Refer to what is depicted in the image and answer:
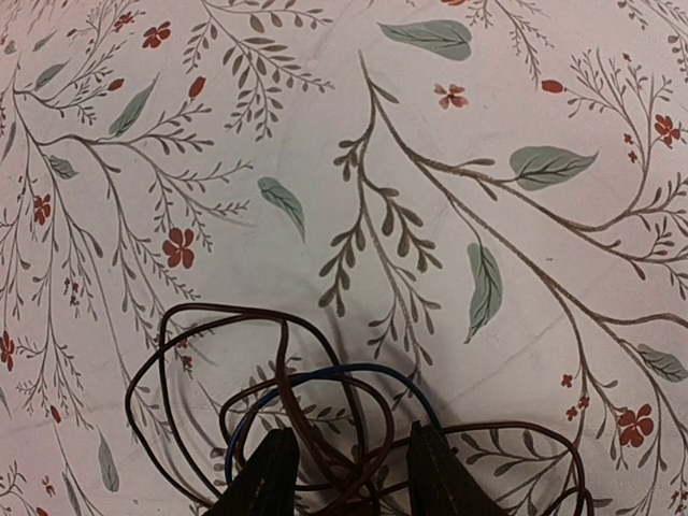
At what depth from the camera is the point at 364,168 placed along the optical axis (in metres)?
0.108

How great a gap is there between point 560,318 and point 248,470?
9.3 centimetres

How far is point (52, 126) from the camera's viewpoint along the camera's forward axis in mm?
136

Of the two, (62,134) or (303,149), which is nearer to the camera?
(303,149)

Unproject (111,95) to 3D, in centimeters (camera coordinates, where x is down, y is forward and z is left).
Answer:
(-7.2, 13.1, 10.5)

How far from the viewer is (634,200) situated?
9.4 centimetres

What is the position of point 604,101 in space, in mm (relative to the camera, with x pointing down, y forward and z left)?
(-55, 100, -92)

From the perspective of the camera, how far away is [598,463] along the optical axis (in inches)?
3.33

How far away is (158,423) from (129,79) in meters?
0.142

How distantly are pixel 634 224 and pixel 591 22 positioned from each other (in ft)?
0.280

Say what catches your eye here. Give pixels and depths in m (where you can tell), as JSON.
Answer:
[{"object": "cables", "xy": [282, 366]}, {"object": "tablecloth", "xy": [430, 215], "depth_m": 0.104}]

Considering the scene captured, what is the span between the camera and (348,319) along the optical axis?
4.05 inches

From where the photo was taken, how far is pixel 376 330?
0.101 m

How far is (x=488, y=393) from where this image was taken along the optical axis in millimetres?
94

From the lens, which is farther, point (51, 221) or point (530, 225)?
point (51, 221)

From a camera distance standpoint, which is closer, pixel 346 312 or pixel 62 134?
pixel 346 312

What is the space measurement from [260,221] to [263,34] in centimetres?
7.6

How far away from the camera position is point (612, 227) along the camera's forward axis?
9.5cm
